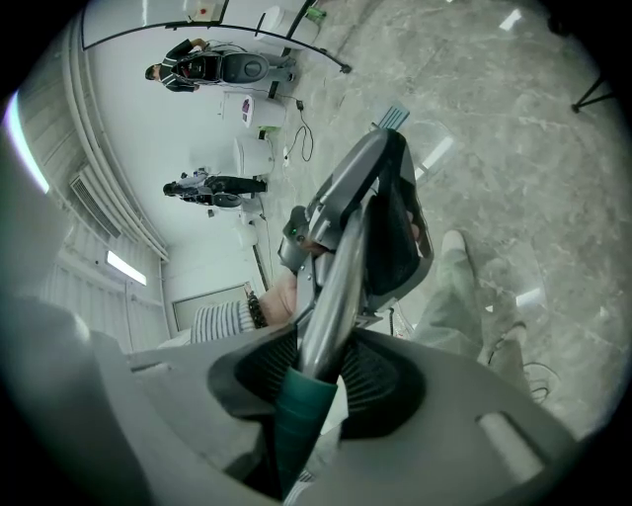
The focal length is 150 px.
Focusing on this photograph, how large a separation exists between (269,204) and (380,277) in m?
2.487

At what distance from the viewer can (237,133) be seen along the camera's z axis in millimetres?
1837

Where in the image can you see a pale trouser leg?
[464,292]

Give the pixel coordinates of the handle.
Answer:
[332, 297]

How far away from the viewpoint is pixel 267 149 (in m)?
1.790

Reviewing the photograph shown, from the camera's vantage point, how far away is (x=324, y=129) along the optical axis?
952 millimetres

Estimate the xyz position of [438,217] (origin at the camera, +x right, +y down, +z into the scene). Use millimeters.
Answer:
(515, -143, 517)

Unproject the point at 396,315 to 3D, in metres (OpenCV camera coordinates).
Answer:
(0.455, 0.364, 0.752)

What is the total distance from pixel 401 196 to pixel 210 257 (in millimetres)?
4320

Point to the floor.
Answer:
(534, 148)

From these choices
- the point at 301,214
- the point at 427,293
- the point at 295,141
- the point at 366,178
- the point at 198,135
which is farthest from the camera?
the point at 198,135

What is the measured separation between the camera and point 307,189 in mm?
1317

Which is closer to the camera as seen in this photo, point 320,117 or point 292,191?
point 320,117

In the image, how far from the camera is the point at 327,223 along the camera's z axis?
0.127 metres

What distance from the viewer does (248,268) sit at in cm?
376.4

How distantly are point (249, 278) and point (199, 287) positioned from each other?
1314mm

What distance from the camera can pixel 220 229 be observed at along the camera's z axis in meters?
3.482

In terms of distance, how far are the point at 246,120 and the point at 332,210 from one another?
6.869ft

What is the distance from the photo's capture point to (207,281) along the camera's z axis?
3287 millimetres

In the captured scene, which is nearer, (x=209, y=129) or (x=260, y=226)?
(x=209, y=129)
